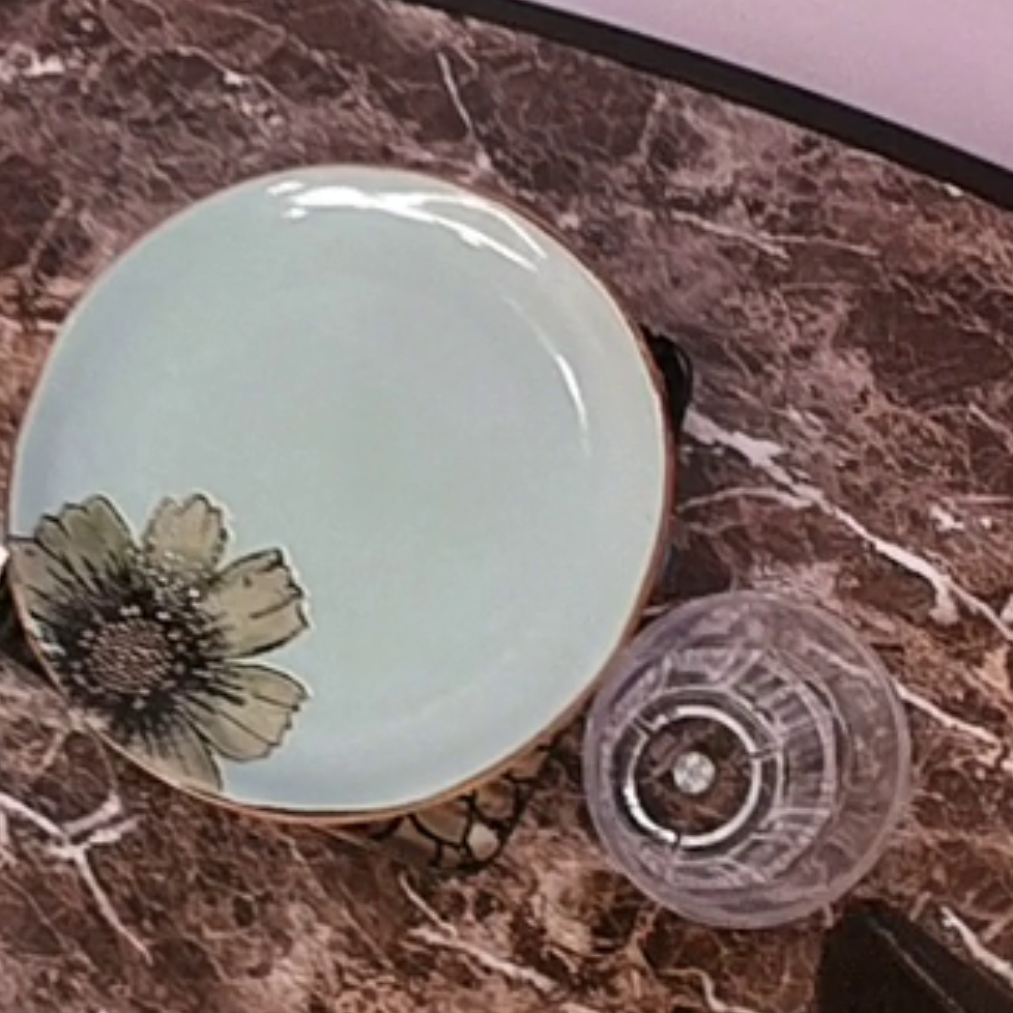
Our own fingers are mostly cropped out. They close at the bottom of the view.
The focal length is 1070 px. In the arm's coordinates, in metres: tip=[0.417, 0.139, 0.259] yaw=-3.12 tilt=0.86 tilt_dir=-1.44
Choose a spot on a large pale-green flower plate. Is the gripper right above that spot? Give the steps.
Large pale-green flower plate: at (340, 476)
Where the gripper would land: (462, 898)
Error right in the image ~ -0.030 m
Error up in the image ~ 0.123 m
Image right, in the arm's axes = (cos(yaw), sin(yaw)) = (cos(-3.12), sin(-3.12)) = (-1.000, -0.022)
Image up, in the arm's axes = (-sin(yaw), cos(yaw)) = (0.022, -1.000)
Move = error right * image right + error up * image up = -0.030 * (-1.000, -0.022) + 0.123 * (0.022, -1.000) = (0.033, -0.122) m
Target = tip + move = (0.417, 0.139) + (0.033, -0.122) = (0.450, 0.017) m
Distance to move = sqrt(0.033**2 + (-0.122)**2) = 0.126 m
Lined up (within 0.02 m)? 0.126 >= 0.02, so no
